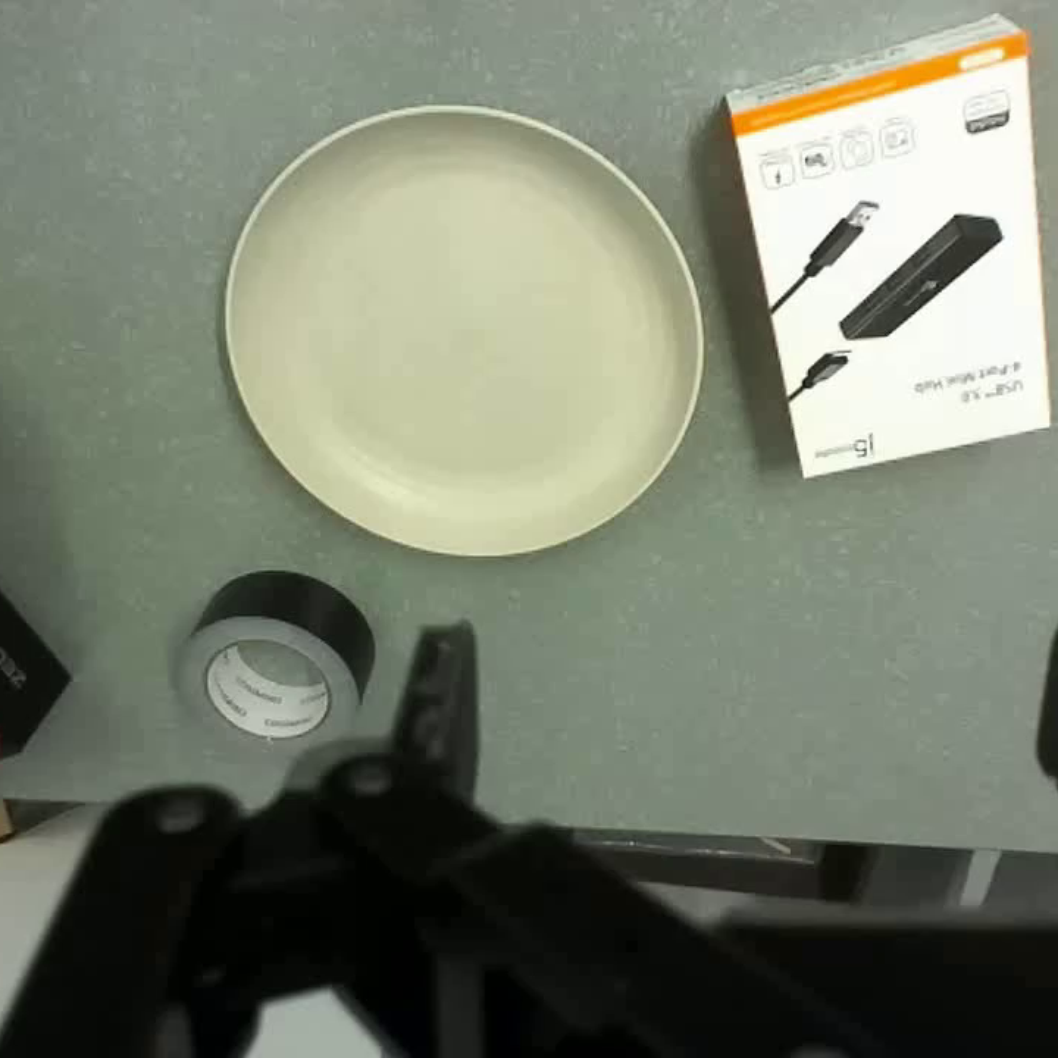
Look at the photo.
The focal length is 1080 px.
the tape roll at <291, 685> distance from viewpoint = 74 cm
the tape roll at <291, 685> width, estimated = 11 cm
